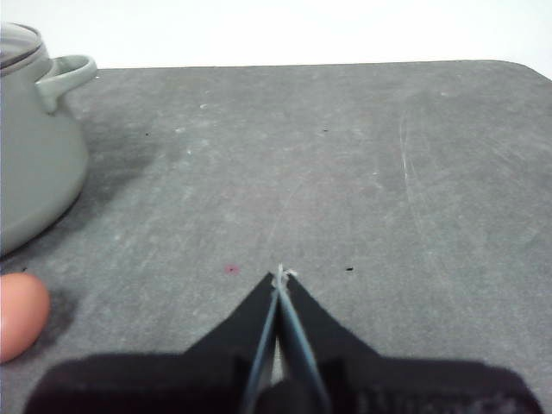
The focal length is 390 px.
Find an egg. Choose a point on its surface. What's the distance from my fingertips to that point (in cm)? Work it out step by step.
Where the fingertips would meet: at (282, 280), depth ≈ 13.4 cm
Egg: at (19, 316), depth ≈ 22.5 cm
Forward = object depth - fingertip depth = 22.5 - 13.4 = 9.1 cm
Right of the fingertips ≈ -15.2 cm
Down from the fingertips ≈ 3.8 cm
Distance = √(forward² + right² + down²) = √(9.1² + (-15.2)² + 3.8²) = 18.1 cm
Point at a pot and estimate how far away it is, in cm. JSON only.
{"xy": [34, 165], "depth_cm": 28.9}
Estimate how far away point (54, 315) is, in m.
0.262
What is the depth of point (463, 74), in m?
0.646
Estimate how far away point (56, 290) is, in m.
0.280
